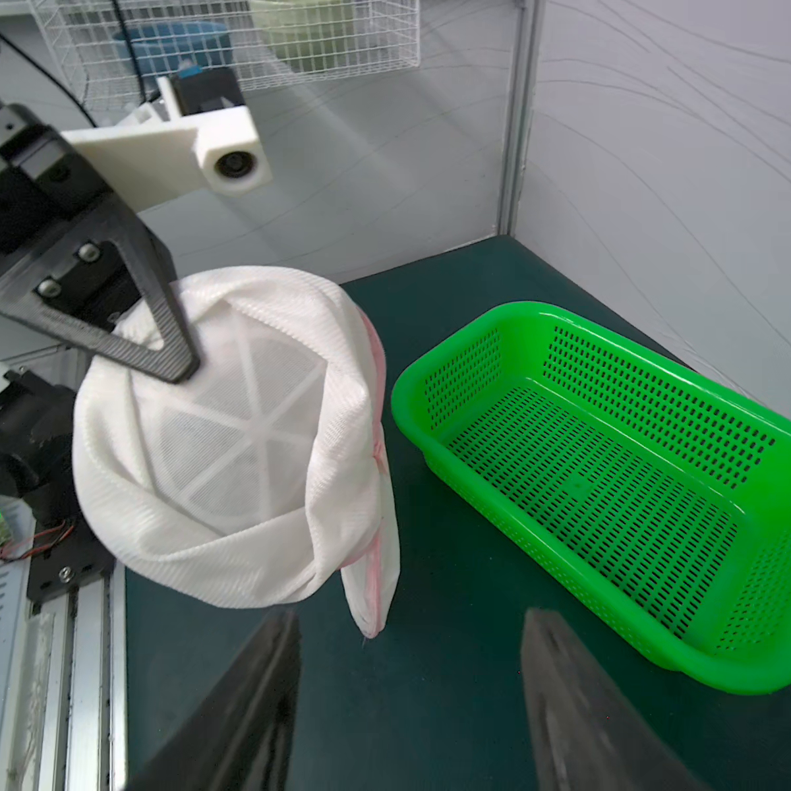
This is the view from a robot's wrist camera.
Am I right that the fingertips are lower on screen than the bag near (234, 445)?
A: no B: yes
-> B: yes
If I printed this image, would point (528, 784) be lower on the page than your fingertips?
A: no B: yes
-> B: yes
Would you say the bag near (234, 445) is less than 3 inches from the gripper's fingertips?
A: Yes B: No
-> B: No
